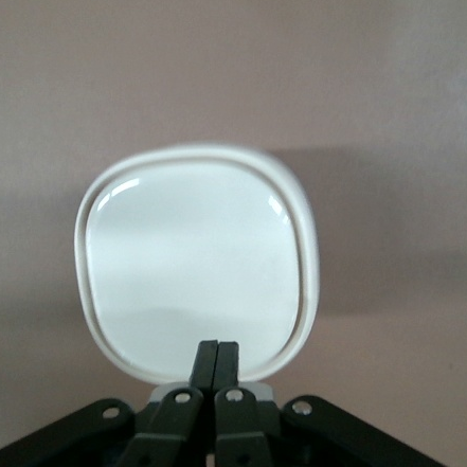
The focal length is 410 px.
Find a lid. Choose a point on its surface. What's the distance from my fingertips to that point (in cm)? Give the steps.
Where the fingertips would meet: pixel (222, 353), depth ≈ 15.5 cm
Lid: pixel (195, 238), depth ≈ 20.7 cm
Ahead = object depth - fingertip depth = 20.7 - 15.5 = 5.2 cm
Right of the fingertips ≈ -1.7 cm
Down from the fingertips ≈ -4.1 cm
Total distance = √(ahead² + right² + down²) = √(5.2² + (-1.7)² + (-4.1)²) = 6.8 cm
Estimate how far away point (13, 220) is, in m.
0.38
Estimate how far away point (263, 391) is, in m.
0.13
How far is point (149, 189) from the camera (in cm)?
20.7
